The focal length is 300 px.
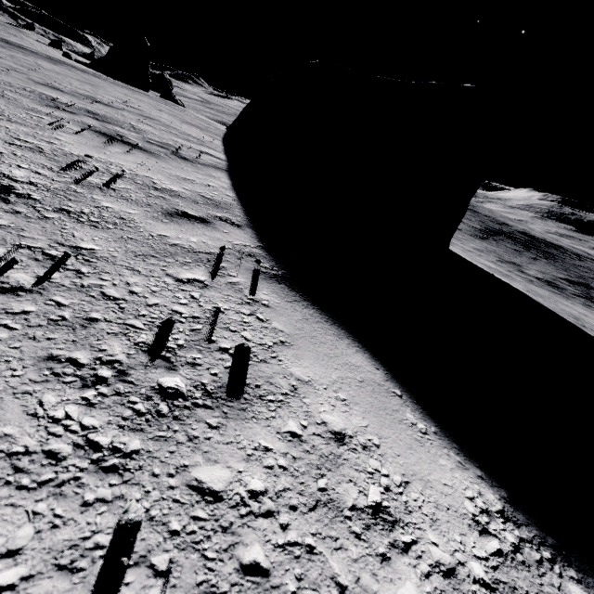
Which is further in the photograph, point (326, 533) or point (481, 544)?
point (481, 544)

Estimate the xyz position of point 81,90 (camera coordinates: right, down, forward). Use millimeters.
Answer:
(-5503, -5266, 7574)

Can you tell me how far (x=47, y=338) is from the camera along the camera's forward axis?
102cm

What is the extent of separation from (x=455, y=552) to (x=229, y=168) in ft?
19.3

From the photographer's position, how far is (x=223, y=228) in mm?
2668

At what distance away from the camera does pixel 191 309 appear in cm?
148

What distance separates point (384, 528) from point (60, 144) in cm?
417

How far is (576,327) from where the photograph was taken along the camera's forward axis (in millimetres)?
8625

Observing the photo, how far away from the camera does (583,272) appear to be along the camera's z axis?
4578 cm

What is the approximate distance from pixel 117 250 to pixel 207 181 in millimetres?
2669

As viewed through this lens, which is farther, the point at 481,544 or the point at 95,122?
the point at 95,122

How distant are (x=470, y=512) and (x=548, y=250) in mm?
66505

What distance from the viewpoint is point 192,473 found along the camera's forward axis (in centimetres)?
81

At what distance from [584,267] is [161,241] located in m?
66.8

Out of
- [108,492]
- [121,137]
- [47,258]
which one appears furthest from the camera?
[121,137]

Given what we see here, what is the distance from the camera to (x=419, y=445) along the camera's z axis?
1228mm

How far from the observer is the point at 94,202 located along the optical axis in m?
2.14

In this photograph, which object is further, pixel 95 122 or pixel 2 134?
pixel 95 122

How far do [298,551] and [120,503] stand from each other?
45cm

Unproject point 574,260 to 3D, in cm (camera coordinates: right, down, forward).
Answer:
(4770, -629, 5097)

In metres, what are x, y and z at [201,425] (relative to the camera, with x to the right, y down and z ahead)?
(-0.30, 0.41, 0.95)

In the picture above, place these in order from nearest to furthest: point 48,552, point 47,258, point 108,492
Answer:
point 48,552
point 108,492
point 47,258

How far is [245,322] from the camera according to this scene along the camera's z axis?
1550 mm
